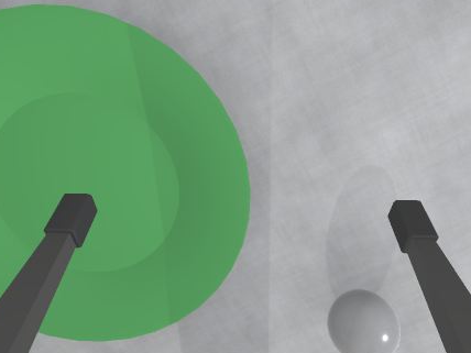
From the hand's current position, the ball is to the right.
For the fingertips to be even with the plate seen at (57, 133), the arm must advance 85 mm.
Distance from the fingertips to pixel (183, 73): 93 mm.
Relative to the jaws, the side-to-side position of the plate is 108 mm to the left.
